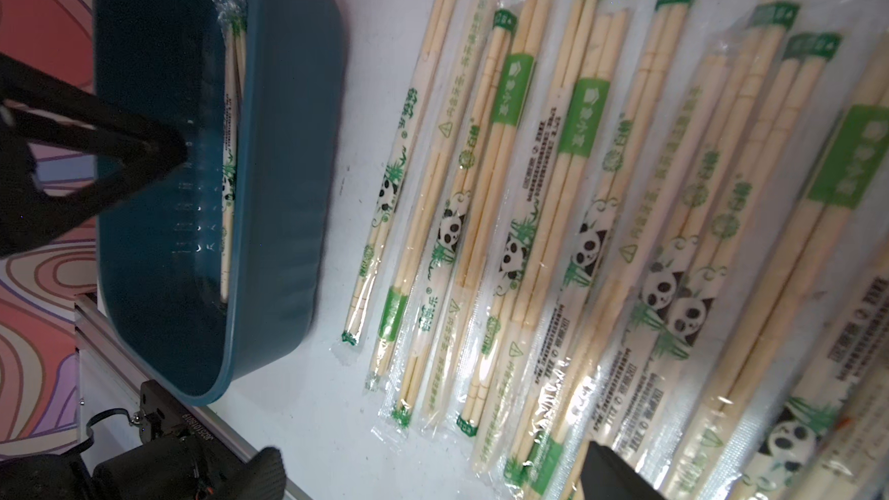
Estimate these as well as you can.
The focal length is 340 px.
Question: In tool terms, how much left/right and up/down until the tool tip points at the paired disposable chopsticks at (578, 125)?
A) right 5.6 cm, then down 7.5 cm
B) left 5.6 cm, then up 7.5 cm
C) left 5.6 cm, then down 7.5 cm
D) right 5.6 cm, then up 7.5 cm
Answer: D)

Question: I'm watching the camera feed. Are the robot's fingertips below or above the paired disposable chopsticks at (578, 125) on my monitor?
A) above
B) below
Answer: B)

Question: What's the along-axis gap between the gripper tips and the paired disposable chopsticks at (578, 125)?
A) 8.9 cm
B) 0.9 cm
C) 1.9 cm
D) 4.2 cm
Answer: A)

